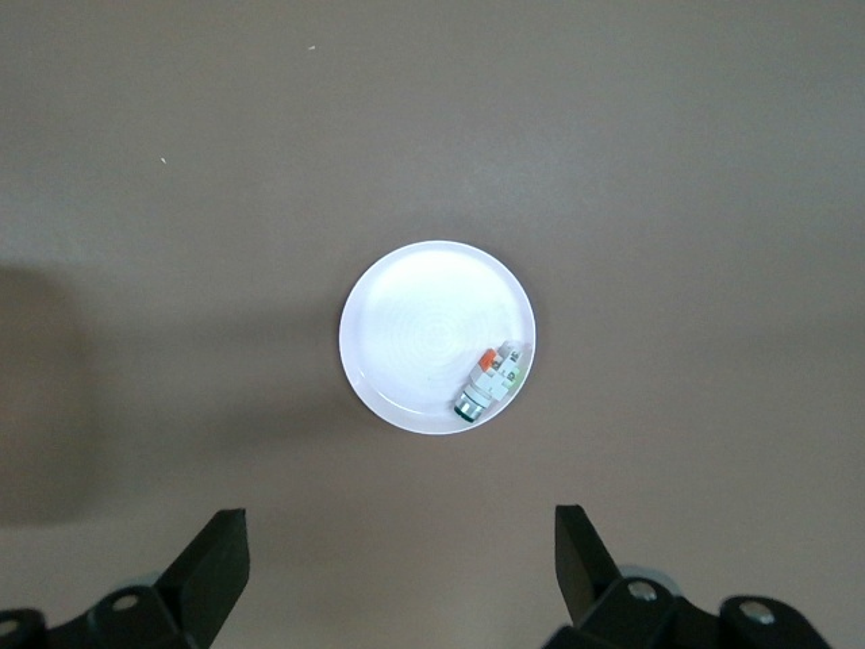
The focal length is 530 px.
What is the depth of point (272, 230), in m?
0.48
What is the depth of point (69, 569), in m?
0.52
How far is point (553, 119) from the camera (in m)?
0.48
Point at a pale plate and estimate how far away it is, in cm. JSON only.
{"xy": [437, 303], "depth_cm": 49.9}
